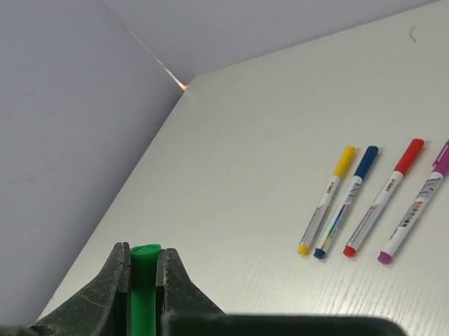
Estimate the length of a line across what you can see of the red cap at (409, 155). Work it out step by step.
Actual size ≈ 4.1 cm
Edges: (399, 172), (420, 139)
Apparent size = √((420 − 399)² + (172 − 139)²) = 39 px
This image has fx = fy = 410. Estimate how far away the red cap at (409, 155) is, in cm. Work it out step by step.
Depth = focal length × actual size / apparent size = 410 × 4.1 / 39 = 43.1 cm
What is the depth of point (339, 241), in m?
0.412
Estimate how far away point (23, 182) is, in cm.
76.8
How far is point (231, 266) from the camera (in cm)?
49.3
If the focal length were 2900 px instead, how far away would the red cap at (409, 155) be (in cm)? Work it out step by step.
Depth = focal length × actual size / apparent size = 2900 × 4.1 / 39 = 304.9 cm
